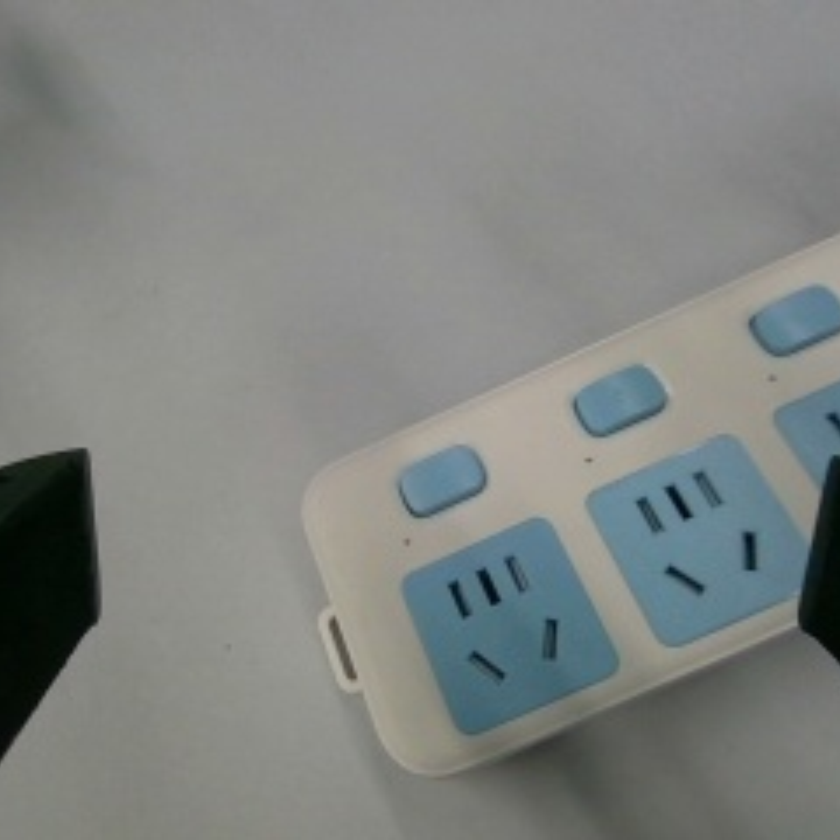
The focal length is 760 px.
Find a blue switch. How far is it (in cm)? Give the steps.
Pixel: (799, 320)
Opposite edges: (758, 341), (839, 301)
Apparent span = sqrt((839 - 758)**2 + (341 - 301)**2) = 90 px
True span ~ 1.9 cm
Distance = focal length * true span / apparent span = 760 * 1.9 / 90 = 16.0 cm
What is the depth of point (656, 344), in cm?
16.8
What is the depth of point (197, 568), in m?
0.204
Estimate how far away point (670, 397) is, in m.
0.162
